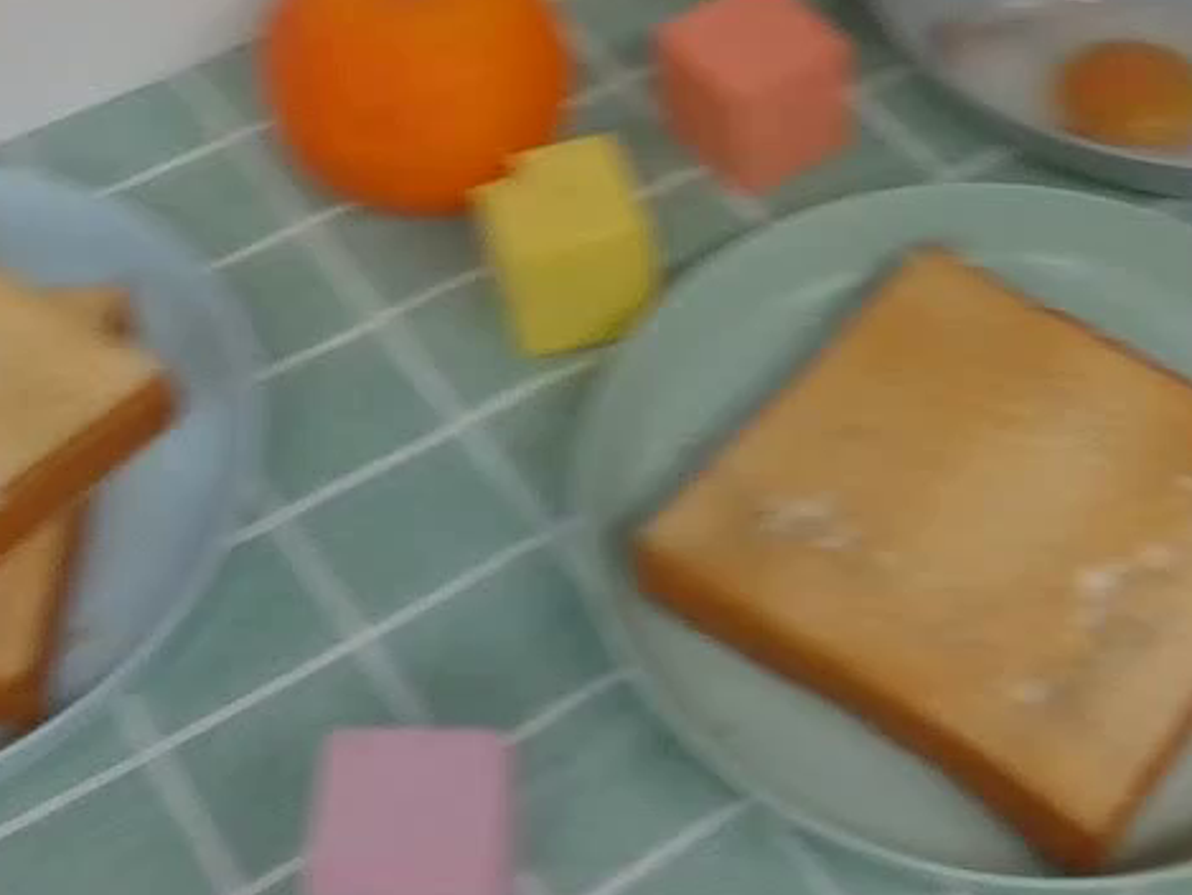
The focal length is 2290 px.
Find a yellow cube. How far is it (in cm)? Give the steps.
Pixel: (562, 222)
Edges: (538, 148), (601, 341)
Size in the image = sqrt((601 - 538)^2 + (341 - 148)^2) = 203 px
Actual size ≈ 4.8 cm
Depth = focal length * actual size / size in the image = 2290 * 4.8 / 203 = 54.1 cm
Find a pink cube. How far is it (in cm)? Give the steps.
Pixel: (415, 781)
Edges: (308, 856), (512, 856)
Size in the image = 512 - 308 = 204 px
Actual size ≈ 3.6 cm
Depth = focal length * actual size / size in the image = 2290 * 3.6 / 204 = 40.4 cm
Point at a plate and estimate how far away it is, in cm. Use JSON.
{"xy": [1150, 278], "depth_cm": 56.7}
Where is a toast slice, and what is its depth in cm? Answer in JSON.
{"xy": [1002, 532], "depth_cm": 47.9}
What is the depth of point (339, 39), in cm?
54.3
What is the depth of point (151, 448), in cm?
51.8
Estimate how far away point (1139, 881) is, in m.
0.43
